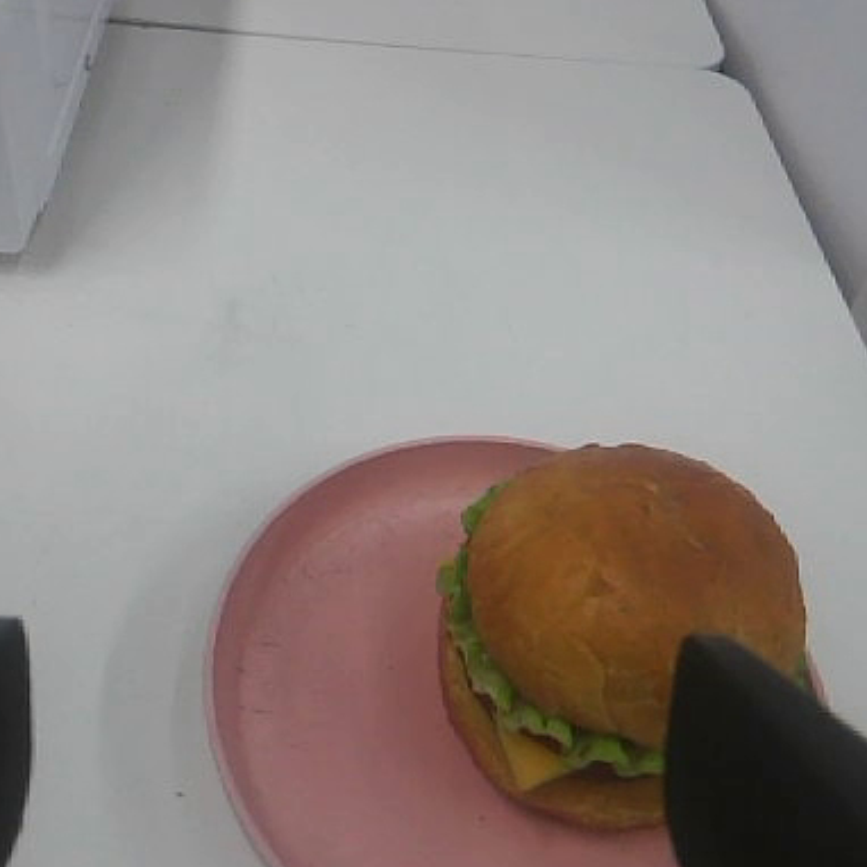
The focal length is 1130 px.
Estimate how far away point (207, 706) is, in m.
0.342
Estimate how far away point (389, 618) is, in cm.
38.7
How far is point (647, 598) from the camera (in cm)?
28.9
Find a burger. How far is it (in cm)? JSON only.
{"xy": [625, 623], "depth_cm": 28.9}
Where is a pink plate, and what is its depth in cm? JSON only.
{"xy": [330, 750], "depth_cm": 35.4}
